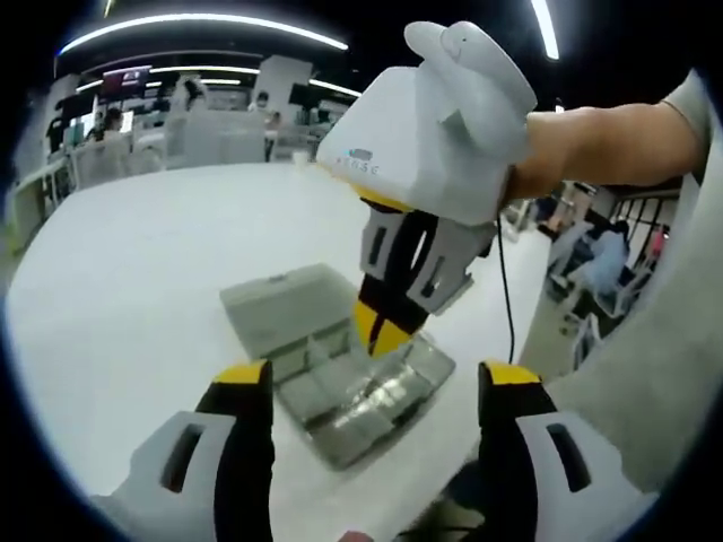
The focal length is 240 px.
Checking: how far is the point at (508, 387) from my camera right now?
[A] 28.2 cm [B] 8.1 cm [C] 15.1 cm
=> [B]
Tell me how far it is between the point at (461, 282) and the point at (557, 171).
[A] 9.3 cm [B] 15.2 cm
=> [A]
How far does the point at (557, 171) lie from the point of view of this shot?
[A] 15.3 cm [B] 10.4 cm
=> [B]
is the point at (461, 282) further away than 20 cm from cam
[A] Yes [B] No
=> [B]
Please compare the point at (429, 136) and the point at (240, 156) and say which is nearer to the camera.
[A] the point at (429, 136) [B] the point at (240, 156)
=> [A]
